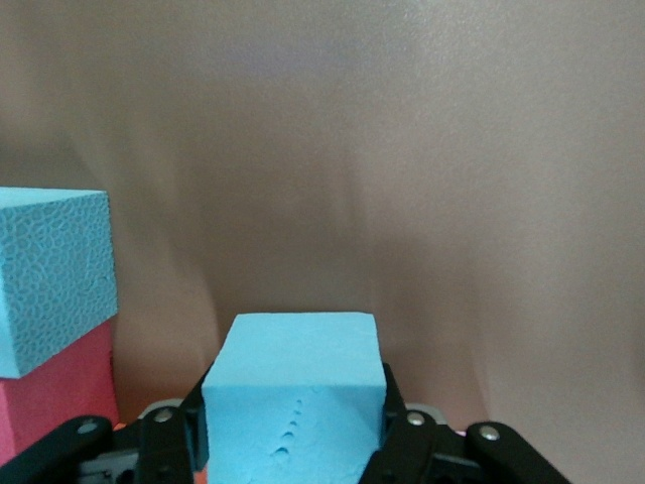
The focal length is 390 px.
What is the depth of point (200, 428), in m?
0.124
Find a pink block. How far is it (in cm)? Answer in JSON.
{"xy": [73, 385], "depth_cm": 16.8}
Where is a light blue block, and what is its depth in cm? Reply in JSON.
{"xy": [294, 385], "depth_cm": 11.9}
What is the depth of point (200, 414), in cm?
12.3
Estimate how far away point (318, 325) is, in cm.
15.9
